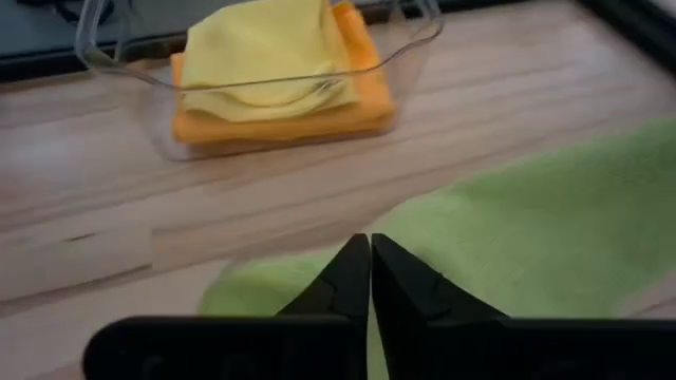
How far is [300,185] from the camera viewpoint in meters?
0.299

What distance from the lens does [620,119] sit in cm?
37.1

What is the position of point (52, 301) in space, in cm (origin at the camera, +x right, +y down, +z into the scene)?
(-20.1, 7.5, 23.6)

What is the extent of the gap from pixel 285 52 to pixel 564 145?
0.292 m

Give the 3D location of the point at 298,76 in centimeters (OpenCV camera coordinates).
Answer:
(-3.7, -10.4, 30.3)

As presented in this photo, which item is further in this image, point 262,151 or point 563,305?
point 262,151

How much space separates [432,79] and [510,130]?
10.1 cm

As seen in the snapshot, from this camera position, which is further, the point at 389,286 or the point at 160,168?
the point at 160,168

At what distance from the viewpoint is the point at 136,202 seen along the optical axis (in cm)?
28.0

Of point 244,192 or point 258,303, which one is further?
point 244,192

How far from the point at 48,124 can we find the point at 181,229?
181 millimetres

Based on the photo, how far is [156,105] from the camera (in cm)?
33.7

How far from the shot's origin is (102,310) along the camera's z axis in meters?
0.235

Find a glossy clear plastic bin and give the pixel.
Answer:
(416,48)

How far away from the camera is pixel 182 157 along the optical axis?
0.306 m

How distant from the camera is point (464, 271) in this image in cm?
25.8

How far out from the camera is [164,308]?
238 millimetres

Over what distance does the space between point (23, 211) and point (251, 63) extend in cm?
21.9
